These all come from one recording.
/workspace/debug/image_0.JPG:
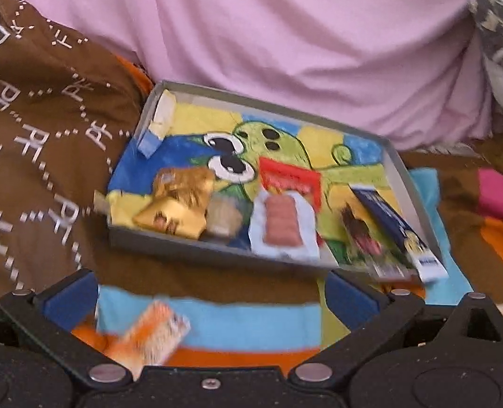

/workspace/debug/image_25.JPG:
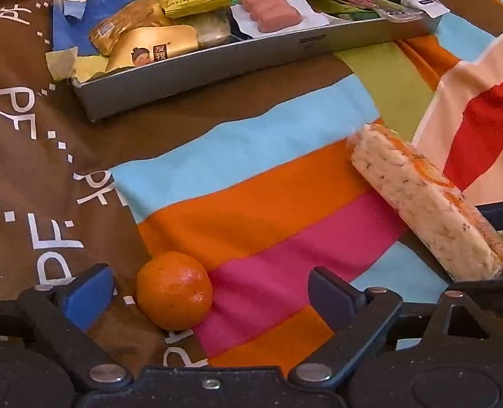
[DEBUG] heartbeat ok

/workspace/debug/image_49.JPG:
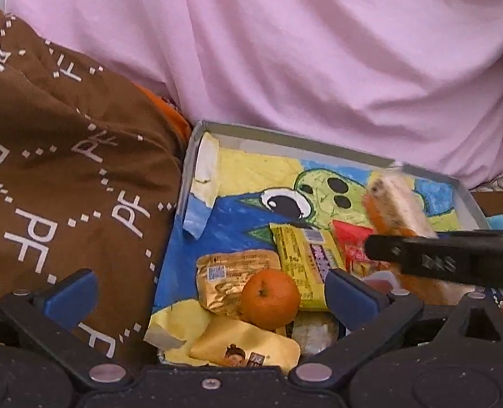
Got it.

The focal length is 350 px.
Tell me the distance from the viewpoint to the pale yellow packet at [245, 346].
19.4 centimetres
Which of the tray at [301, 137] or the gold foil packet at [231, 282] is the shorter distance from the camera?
the gold foil packet
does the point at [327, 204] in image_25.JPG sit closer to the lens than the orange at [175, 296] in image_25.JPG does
no
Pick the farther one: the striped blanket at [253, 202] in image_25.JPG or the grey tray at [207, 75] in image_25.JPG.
the grey tray
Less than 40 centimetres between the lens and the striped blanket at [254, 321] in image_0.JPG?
yes
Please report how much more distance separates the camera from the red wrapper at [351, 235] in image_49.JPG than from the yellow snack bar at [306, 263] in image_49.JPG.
6.0 centimetres
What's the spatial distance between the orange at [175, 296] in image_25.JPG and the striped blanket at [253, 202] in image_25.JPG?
7.0 centimetres
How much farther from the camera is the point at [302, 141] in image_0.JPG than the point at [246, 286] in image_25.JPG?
30.5 centimetres
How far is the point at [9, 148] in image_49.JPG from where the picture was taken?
17.9 centimetres
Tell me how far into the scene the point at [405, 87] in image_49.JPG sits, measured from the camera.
39.5 centimetres
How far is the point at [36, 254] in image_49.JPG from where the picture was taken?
15.6 centimetres
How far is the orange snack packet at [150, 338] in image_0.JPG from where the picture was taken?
21.8 centimetres
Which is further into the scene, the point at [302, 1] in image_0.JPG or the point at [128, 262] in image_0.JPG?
the point at [302, 1] in image_0.JPG
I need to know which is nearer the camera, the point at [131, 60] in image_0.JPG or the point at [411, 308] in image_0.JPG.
the point at [411, 308] in image_0.JPG
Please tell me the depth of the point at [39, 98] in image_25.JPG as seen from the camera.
16.7 centimetres
